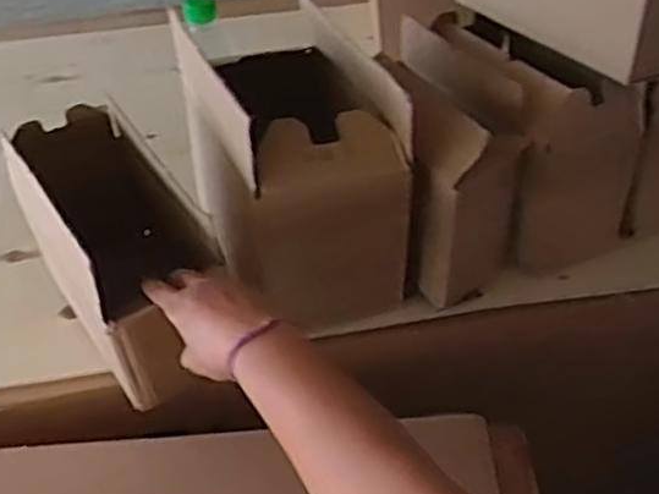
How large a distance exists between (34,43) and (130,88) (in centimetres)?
24.4

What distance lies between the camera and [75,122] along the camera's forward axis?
693mm

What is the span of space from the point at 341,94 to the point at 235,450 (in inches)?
13.98

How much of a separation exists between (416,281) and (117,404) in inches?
11.46

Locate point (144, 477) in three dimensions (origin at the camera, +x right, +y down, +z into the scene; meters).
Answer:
(-0.154, 0.192, 0.673)

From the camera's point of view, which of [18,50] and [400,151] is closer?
[400,151]

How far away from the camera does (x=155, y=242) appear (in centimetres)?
82.1

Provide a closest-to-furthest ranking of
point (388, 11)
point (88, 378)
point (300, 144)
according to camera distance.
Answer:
point (300, 144) < point (88, 378) < point (388, 11)

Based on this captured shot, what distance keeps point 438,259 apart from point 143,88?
512mm

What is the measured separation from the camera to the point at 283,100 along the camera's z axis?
843 mm

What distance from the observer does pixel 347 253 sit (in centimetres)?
69.2

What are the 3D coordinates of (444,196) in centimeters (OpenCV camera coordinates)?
(9.7, -4.3, 67.4)

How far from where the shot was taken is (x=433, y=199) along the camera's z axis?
686mm

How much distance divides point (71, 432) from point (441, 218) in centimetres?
37.5

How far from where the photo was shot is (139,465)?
67.6 cm

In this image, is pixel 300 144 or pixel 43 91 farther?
pixel 43 91

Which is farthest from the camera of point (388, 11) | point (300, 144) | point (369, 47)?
point (369, 47)

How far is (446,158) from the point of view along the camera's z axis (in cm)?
66.3

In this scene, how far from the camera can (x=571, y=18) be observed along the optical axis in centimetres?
69.6

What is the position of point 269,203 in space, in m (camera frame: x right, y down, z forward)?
(-0.051, -0.037, 0.682)

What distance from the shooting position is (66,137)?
2.250 ft

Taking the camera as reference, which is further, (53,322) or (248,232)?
(53,322)

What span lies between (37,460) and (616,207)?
584mm
